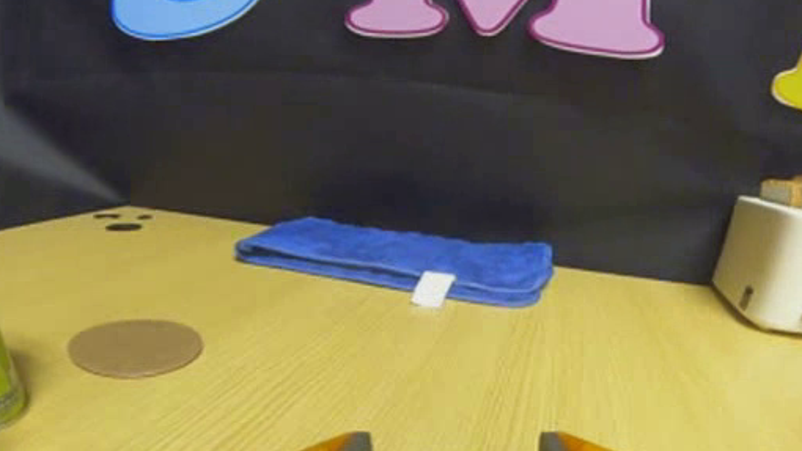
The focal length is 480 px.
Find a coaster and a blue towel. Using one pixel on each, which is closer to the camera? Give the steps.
Coaster: pixel (139, 348), depth ≈ 25.7 cm
Blue towel: pixel (376, 256), depth ≈ 50.2 cm
Depths: 25.7 < 50.2
Answer: coaster
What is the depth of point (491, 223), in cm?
59.1
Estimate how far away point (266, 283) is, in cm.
41.8
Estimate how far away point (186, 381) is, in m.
0.239
